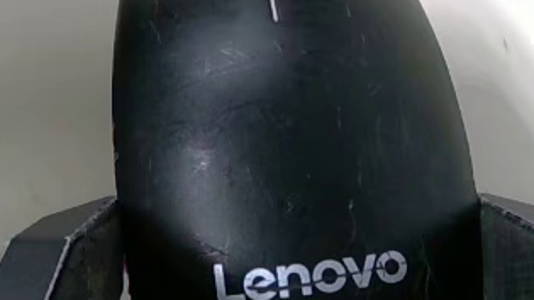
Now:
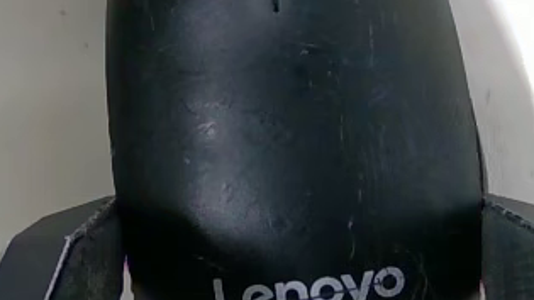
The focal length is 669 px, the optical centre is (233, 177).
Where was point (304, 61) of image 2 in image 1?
moved
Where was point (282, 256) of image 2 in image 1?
moved
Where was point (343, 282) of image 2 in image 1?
moved
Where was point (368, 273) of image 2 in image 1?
moved
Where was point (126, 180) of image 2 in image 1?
on the gripper
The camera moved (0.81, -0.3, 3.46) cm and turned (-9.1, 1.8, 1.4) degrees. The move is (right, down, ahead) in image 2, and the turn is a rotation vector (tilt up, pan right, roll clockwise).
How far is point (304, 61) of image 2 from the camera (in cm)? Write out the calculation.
Match in image 1: it moved, so can't triangulate
Estimated depth ≈ 9.2 cm
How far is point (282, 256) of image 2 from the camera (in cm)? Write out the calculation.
Match in image 1: it moved, so can't triangulate
Estimated depth ≈ 8.5 cm
